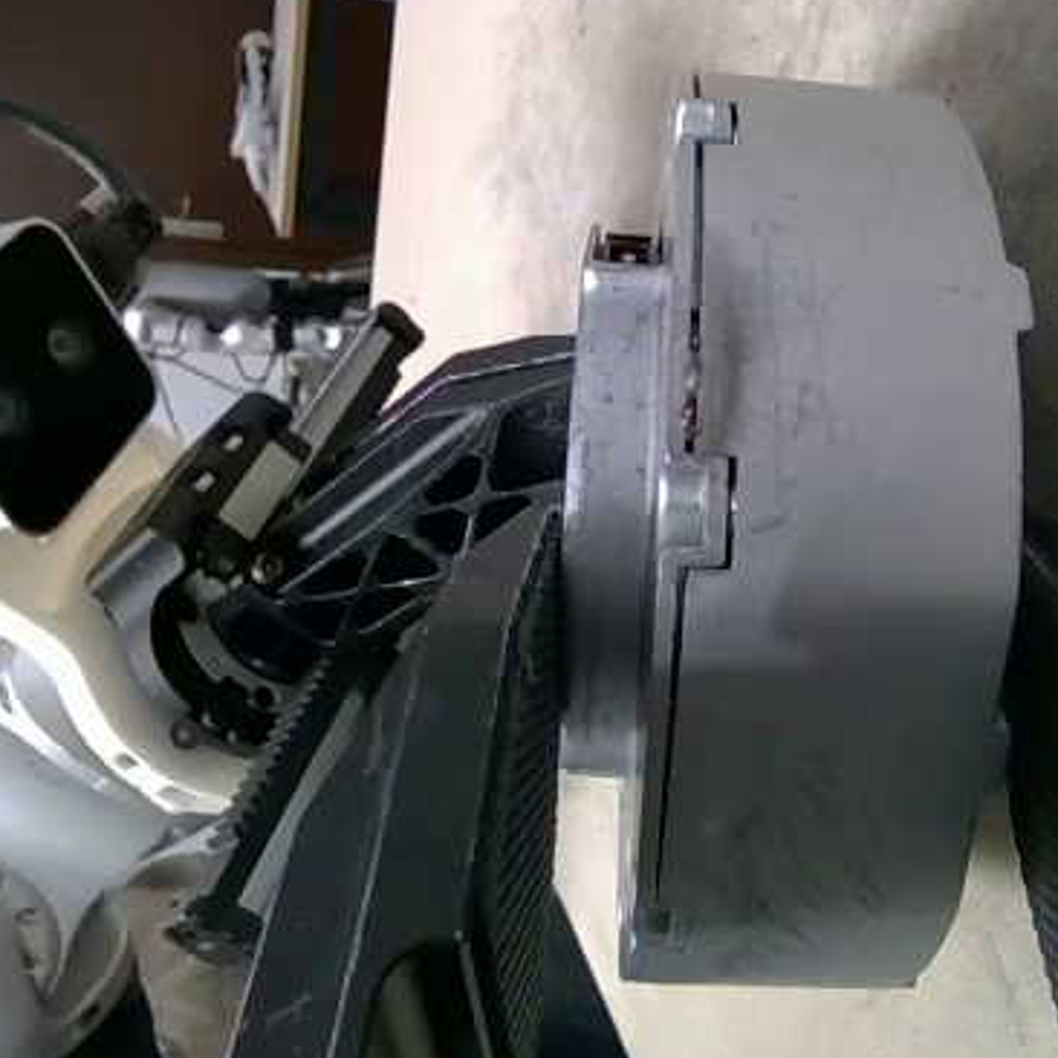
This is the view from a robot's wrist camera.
For this image, determine the depth of the motor housing at [848, 553]. Round it. If it isn't there, say can't see it.
3 inches
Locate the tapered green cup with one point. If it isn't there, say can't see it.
can't see it
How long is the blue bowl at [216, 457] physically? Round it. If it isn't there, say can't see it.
can't see it
